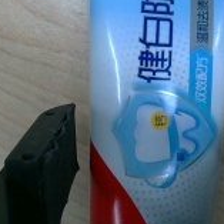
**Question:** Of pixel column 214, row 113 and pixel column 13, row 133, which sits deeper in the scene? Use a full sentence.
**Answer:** Between pixel column 214, row 113 and pixel column 13, row 133, the more distant from the lens is pixel column 13, row 133.

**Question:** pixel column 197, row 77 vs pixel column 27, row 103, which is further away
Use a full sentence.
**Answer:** Between pixel column 197, row 77 and pixel column 27, row 103, the more distant from the lens is pixel column 27, row 103.

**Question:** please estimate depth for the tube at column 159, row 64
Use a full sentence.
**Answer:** In this image, the depth of the tube at column 159, row 64 is roughly 93 millimetres.

